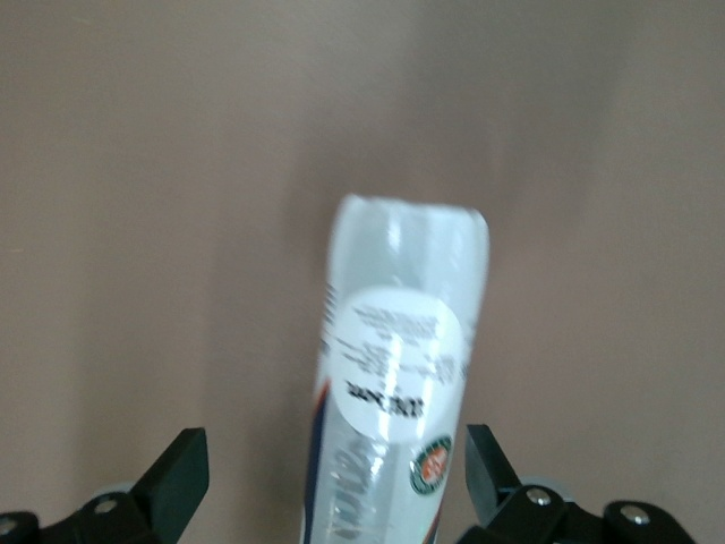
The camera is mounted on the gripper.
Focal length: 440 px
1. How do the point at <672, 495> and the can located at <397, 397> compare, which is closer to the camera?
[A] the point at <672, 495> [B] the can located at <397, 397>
[B]
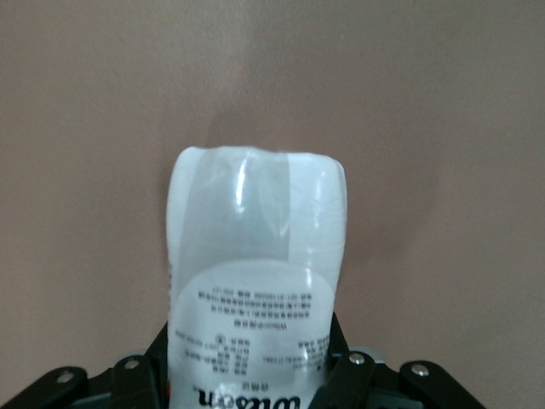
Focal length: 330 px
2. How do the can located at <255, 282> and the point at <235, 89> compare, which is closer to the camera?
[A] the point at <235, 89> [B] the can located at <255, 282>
[B]
